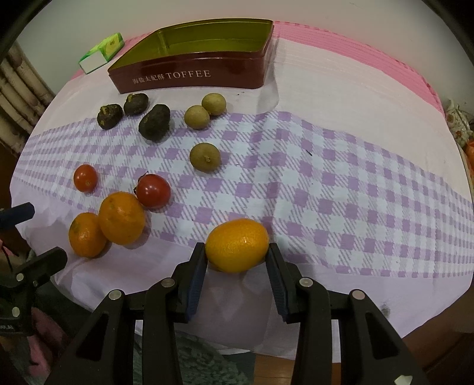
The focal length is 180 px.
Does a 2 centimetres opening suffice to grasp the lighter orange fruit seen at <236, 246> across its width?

No

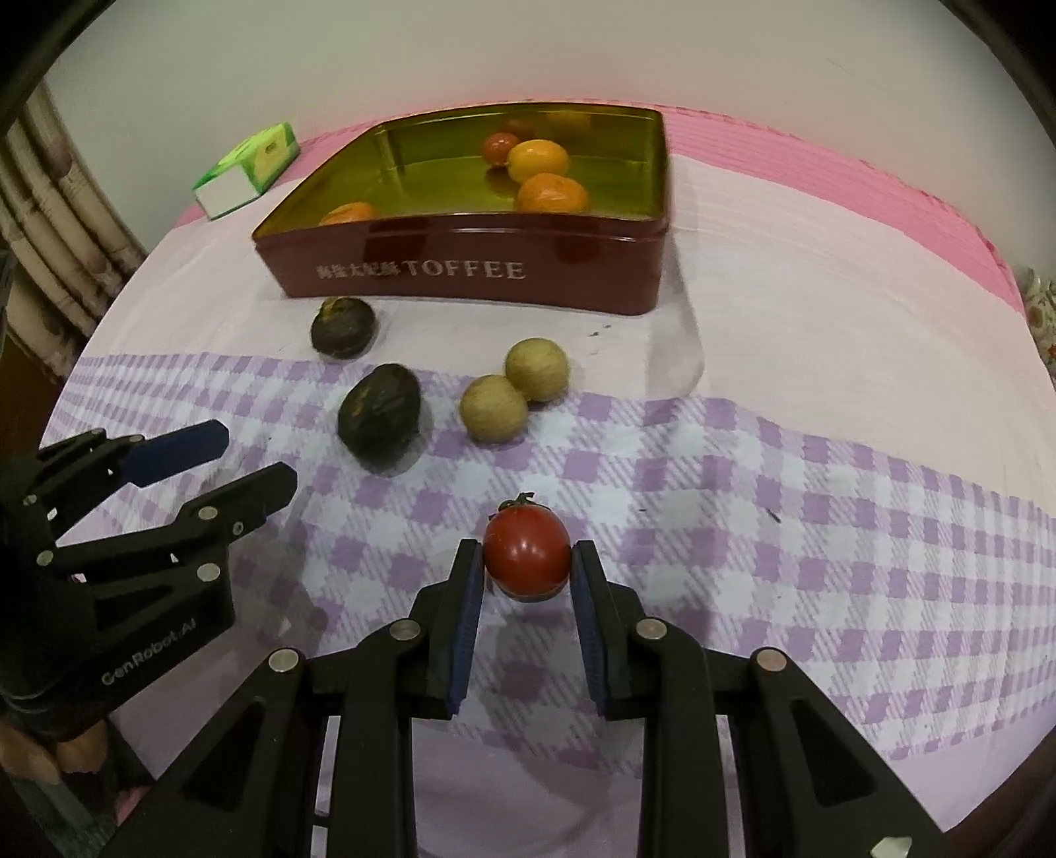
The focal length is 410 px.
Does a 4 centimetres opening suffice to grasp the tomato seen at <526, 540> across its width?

Yes

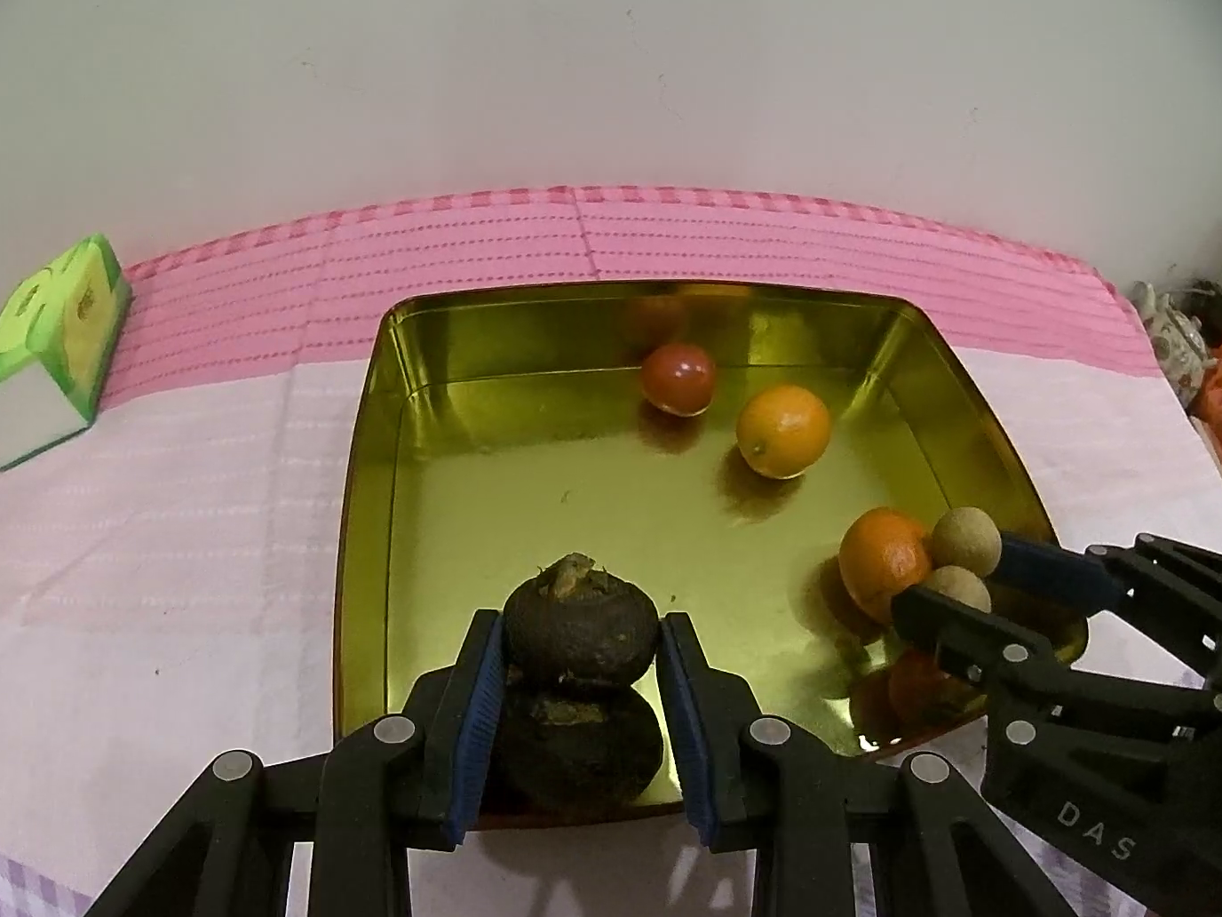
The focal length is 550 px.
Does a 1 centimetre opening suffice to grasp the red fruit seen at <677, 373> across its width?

No

